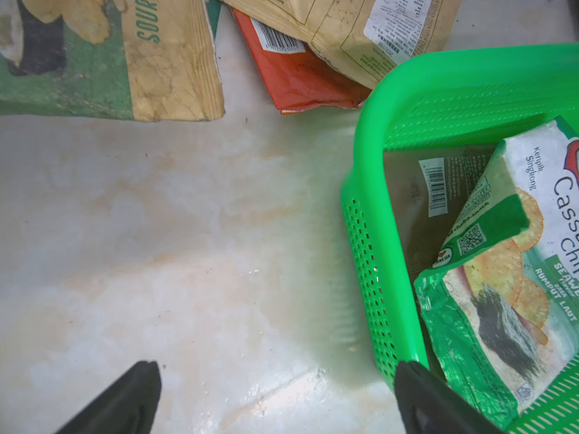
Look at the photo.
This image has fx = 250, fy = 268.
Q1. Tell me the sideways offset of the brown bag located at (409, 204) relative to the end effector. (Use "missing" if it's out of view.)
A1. right 13.5 cm

